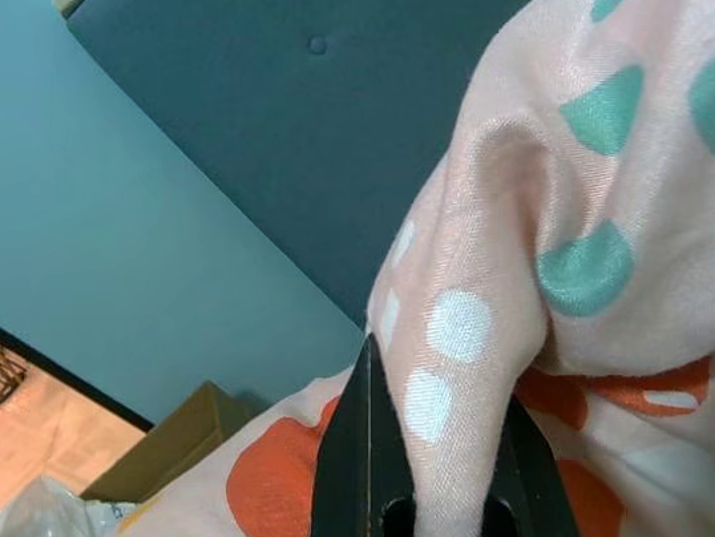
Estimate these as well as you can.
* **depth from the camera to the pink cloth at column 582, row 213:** 7.0 centimetres.
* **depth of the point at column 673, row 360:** 7.6 centimetres.
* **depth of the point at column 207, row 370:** 96.8 centimetres.
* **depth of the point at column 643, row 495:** 9.9 centimetres.
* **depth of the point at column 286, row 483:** 10.8 centimetres.
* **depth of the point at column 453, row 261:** 7.1 centimetres.
